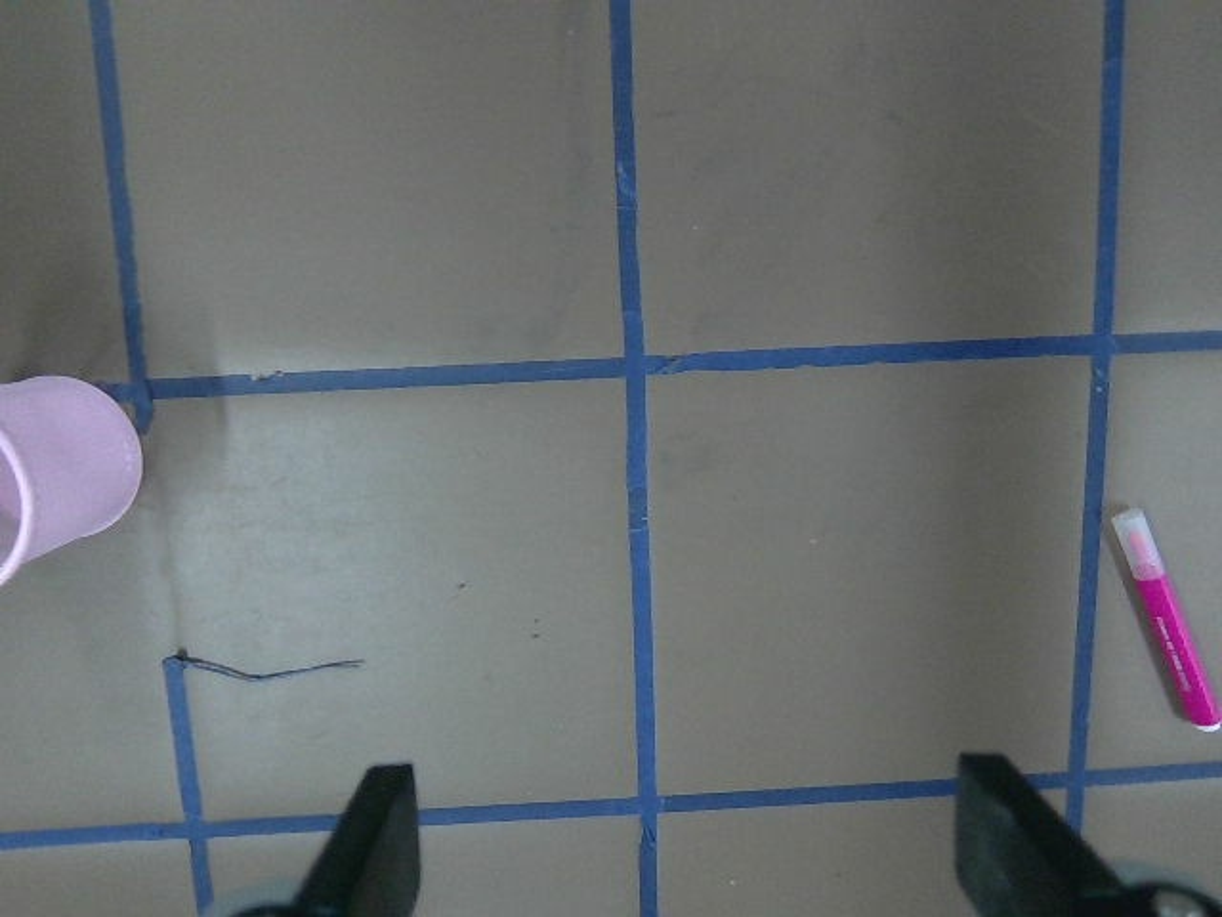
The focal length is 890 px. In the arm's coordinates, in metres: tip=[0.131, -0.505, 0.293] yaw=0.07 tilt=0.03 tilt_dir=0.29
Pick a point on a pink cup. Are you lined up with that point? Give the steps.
Pink cup: at (69, 444)
Going straight down, the gripper lands at: (624, 510)
Error right in the image: about -0.242 m
Error up in the image: about 0.046 m
Image right, in the arm's axes = (cos(yaw), sin(yaw)) = (cos(0.07), sin(0.07)) = (0.998, 0.070)
Image up, in the arm's axes = (-sin(yaw), cos(yaw)) = (-0.070, 0.998)
Move = error right * image right + error up * image up = -0.242 * (0.998, 0.070) + 0.046 * (-0.070, 0.998) = (-0.245, 0.029) m
Goal = tip + move = (0.131, -0.505) + (-0.245, 0.029) = (-0.114, -0.476) m
Length of the move = sqrt((-0.245)^2 + 0.029^2) = 0.247 m
Lined up (within 0.02 m)? 0.247 >= 0.02, so no
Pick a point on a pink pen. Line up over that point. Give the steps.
Pink pen: at (1169, 621)
Going straight down, the gripper lands at: (624, 510)
Error right in the image: about 0.285 m
Error up in the image: about -0.066 m
Image right, in the arm's axes = (cos(yaw), sin(yaw)) = (cos(0.07), sin(0.07)) = (0.998, 0.070)
Image up, in the arm's axes = (-sin(yaw), cos(yaw)) = (-0.070, 0.998)
Move = error right * image right + error up * image up = 0.285 * (0.998, 0.070) + (-0.066) * (-0.070, 0.998) = (0.289, -0.046) m
Goal = tip + move = (0.131, -0.505) + (0.289, -0.046) = (0.420, -0.551) m
Length of the move = sqrt(0.289^2 + (-0.046)^2) = 0.293 m
Lined up to begin with (within 0.02 m)? 0.293 >= 0.02, so no
